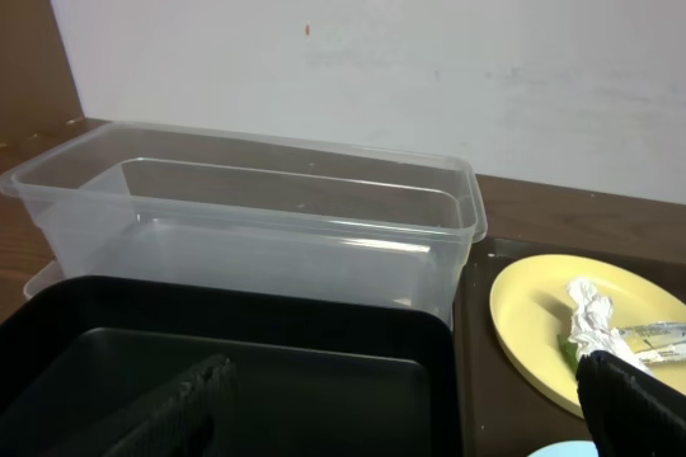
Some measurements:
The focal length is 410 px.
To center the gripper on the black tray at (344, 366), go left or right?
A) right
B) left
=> B)
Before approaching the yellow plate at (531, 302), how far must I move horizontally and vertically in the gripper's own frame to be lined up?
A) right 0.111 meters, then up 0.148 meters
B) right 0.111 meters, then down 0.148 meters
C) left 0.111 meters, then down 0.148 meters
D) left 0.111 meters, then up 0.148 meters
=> B)
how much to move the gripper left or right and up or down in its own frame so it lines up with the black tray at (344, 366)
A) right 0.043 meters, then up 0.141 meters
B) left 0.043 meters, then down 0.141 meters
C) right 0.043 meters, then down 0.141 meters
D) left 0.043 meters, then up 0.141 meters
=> B)
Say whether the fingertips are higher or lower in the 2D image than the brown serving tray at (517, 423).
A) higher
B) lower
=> A)
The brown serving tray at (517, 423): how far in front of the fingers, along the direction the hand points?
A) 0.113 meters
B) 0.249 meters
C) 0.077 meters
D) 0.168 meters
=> A)
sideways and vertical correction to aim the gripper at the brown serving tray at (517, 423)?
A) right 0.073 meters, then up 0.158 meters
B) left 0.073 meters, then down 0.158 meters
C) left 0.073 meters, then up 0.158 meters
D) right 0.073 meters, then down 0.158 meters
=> D)
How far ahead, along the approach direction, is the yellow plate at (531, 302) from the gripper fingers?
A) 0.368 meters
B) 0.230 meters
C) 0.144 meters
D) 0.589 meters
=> B)
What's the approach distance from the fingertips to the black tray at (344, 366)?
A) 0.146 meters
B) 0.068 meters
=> A)
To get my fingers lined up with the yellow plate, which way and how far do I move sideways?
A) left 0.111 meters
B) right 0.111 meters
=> B)
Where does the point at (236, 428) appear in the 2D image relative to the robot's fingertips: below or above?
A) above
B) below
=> B)
